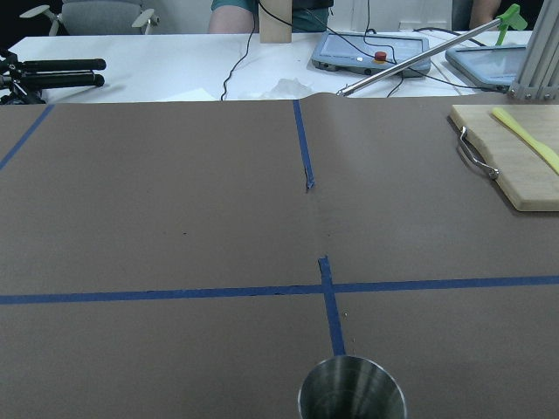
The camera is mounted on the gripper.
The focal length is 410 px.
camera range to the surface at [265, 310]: 0.36 metres
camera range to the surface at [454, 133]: 0.59 metres
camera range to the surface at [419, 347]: 0.33 metres
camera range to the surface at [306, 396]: 0.20 metres
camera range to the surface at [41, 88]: 0.87 metres
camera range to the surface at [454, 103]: 0.66 metres
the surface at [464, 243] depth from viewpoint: 0.42 metres
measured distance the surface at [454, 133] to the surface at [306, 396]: 0.51 metres
